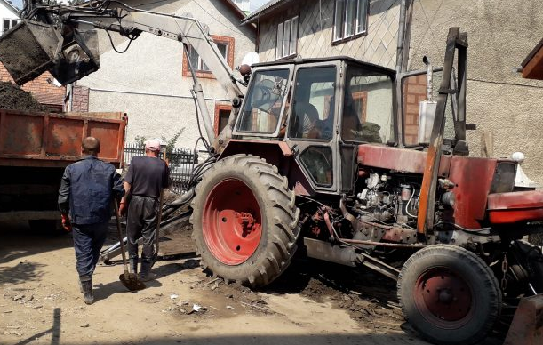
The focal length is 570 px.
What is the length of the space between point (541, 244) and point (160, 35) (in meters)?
5.47

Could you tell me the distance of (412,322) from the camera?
5.02 m

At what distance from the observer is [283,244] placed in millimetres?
5592

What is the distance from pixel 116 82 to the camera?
17729 millimetres

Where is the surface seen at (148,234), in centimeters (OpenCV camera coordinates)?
(-135, 68, 627)

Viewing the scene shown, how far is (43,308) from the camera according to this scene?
5062 millimetres

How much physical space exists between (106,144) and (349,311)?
427cm

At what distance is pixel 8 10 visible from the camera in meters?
39.5

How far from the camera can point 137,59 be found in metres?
18.0

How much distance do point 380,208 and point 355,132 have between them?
2.77 ft

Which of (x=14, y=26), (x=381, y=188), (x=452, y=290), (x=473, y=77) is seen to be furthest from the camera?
(x=473, y=77)

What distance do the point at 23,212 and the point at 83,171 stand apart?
2.50m

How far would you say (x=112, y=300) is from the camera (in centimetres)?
549

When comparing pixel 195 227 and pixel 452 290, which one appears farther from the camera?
pixel 195 227

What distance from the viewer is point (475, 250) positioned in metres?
5.25

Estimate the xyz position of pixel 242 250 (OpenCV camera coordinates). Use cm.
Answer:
(-33, 86, 640)

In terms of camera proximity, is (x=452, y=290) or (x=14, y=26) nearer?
(x=452, y=290)

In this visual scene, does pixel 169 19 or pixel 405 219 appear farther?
pixel 169 19

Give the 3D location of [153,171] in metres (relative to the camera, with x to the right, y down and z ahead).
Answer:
(-1.29, -0.01, 6.21)

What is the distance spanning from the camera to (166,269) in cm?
689

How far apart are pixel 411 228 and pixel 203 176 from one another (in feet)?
8.53

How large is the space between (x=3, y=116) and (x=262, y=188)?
11.6ft

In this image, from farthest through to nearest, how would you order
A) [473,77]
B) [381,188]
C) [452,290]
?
[473,77] > [381,188] > [452,290]
